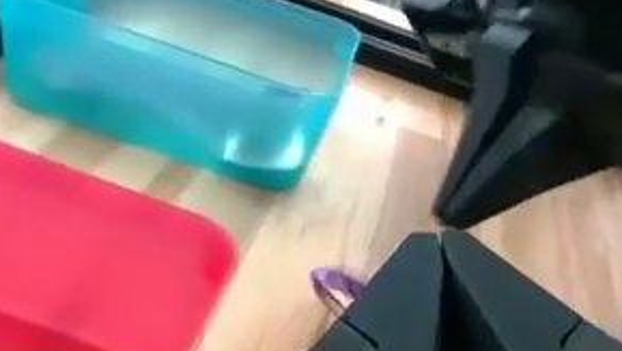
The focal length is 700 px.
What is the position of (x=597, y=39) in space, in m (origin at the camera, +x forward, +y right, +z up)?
(0.257, 0.110, 0.052)

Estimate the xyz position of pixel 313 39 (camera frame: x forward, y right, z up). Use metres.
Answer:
(0.457, 0.002, 0.089)

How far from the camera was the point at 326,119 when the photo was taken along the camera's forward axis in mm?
373

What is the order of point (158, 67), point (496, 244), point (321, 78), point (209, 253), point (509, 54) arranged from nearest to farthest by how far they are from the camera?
1. point (209, 253)
2. point (509, 54)
3. point (158, 67)
4. point (496, 244)
5. point (321, 78)

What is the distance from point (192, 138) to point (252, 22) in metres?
0.12

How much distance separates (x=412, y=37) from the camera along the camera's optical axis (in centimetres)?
61.8

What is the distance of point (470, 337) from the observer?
8.0 centimetres

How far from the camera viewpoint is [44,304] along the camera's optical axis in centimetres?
27.7

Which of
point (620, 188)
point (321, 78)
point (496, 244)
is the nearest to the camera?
point (496, 244)

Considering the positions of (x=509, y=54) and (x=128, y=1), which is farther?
(x=128, y=1)

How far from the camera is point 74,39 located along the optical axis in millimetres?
363

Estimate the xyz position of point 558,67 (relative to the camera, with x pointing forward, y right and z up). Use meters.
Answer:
(0.259, 0.095, 0.041)

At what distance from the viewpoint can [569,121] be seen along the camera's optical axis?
0.875ft

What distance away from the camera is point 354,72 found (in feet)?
1.86

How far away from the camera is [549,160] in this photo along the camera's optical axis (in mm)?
272

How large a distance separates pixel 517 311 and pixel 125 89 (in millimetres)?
327

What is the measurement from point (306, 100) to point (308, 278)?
0.09m

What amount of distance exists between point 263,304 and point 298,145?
0.317 ft

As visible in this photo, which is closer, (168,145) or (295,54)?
(168,145)

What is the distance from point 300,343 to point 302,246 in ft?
0.22

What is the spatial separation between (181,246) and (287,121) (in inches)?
5.17

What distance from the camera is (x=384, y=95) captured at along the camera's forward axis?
1.792 ft

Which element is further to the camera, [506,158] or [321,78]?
[321,78]
